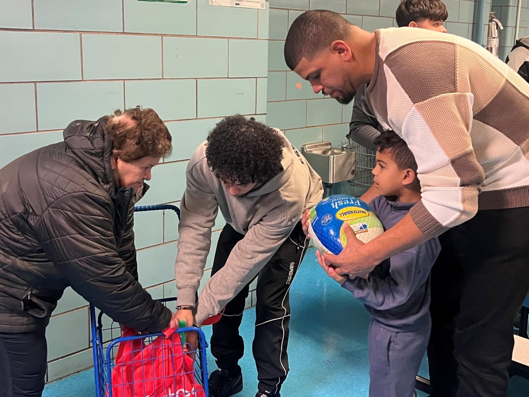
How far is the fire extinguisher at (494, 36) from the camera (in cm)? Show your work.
Edge pixels: (494, 13), (490, 52)
Physical span ≈ 31.4 cm
Apparent span = √((494 − 490)² + (52 − 13)²) = 39 px
Focal length ≈ 570 px
Depth = focal length × physical span / apparent span = 570 × 31.4 / 39 = 458.9 cm
